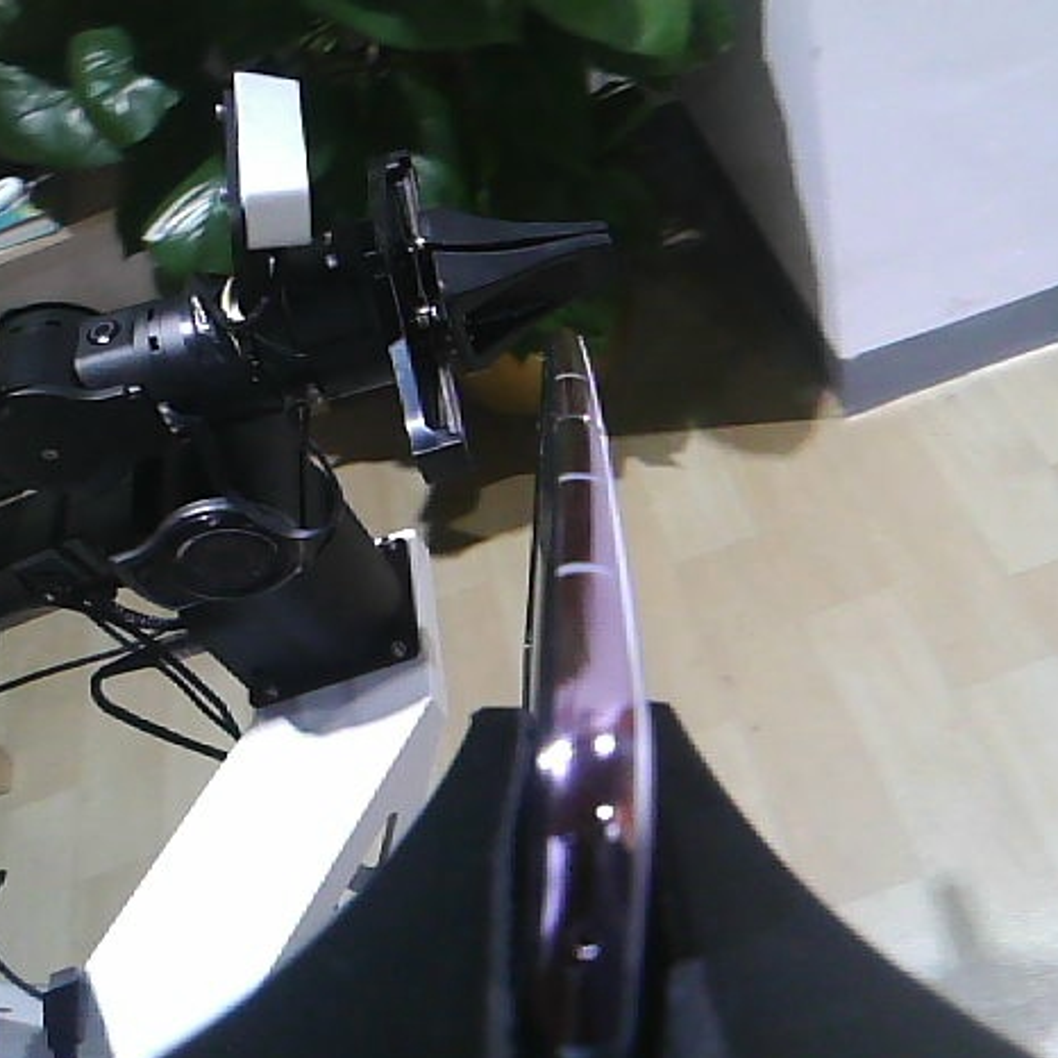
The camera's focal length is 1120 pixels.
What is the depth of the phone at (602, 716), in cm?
11.3
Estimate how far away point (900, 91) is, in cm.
122.0
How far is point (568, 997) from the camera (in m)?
0.084
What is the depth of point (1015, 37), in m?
1.201
